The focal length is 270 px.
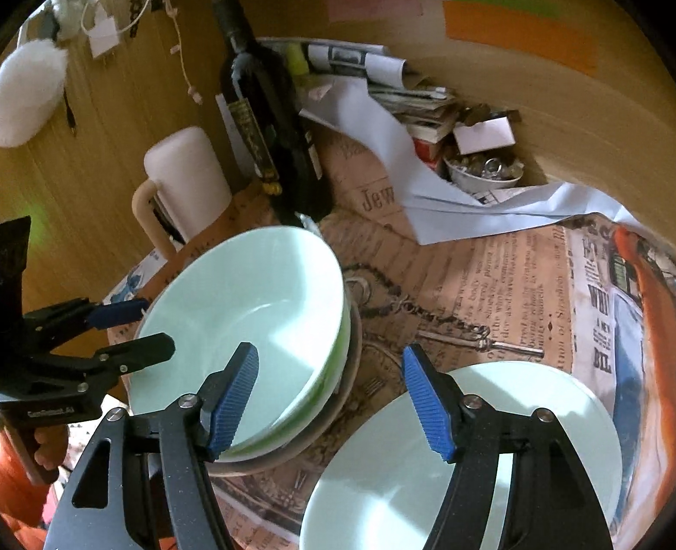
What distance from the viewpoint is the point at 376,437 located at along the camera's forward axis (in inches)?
4.47

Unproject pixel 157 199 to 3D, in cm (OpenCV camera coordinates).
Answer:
(-19.8, -8.6, 23.8)

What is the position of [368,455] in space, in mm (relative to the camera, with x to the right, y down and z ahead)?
(16, 89, 109)

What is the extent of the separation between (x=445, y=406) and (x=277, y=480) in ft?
0.412

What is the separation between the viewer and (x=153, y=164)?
21.4 cm

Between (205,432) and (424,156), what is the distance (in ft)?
1.044

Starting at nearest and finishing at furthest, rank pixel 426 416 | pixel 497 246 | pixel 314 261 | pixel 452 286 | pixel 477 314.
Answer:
pixel 426 416, pixel 314 261, pixel 477 314, pixel 452 286, pixel 497 246

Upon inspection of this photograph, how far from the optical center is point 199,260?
0.175 metres

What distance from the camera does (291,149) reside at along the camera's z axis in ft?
0.810

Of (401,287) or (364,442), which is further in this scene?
(401,287)

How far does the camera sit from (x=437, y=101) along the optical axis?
8.86 inches

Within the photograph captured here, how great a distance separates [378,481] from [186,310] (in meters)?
0.169

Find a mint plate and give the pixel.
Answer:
(552, 389)

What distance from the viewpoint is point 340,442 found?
14.0 cm

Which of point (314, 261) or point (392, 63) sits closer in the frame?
point (314, 261)

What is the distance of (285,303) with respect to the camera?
7.08 inches

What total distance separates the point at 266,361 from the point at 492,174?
0.971 ft

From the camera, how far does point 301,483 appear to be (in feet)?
0.406
